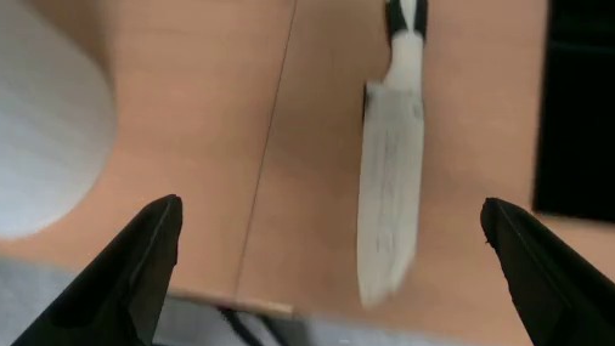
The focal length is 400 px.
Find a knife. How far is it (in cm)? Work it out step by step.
Position in the image: (391, 182)
Edge pixels: (362, 151), (422, 154)
Span in pixels = √((422 − 362)² + (154 − 151)²) = 60 px
Physical span ≈ 4.7 cm
Depth = focal length × physical span / span in pixels = 400 × 4.7 / 60 = 31.3 cm
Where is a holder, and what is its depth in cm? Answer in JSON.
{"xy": [3, 134], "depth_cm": 23.5}
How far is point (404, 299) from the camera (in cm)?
29.9
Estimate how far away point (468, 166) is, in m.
0.312
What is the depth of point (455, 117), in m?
0.321
